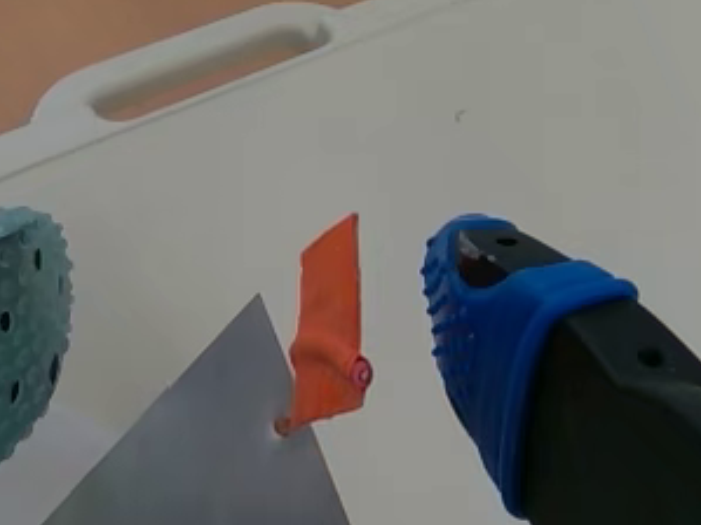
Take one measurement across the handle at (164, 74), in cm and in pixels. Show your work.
Actual size ≈ 12.8 cm
Opposite edges: (33, 120), (337, 14)
Size in pixels = √((337 − 33)² + (120 − 14)²) = 322 px
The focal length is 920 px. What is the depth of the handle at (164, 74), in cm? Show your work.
Distance from the camera = focal length × actual size / size in pixels = 920 × 12.8 / 322 = 36.6 cm
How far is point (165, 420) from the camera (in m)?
0.16
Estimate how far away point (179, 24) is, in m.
0.68
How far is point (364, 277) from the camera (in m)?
0.31
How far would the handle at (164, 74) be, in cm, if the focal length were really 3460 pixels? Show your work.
Distance from the camera = focal length × actual size / size in pixels = 3460 × 12.8 / 322 = 137.5 cm
